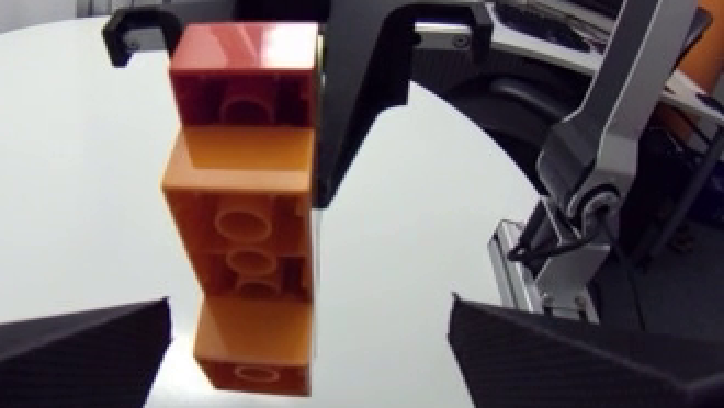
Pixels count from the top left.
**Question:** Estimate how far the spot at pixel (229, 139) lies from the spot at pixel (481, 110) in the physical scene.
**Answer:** The actual distance between the spot at pixel (481, 110) and the spot at pixel (229, 139) is close to 1.046 metres.

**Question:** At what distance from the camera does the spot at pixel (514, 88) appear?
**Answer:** From the lens, the spot at pixel (514, 88) is about 0.984 metres away.

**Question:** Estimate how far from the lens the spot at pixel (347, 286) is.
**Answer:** The estimated depth of the spot at pixel (347, 286) from the camera is 0.436 metres.

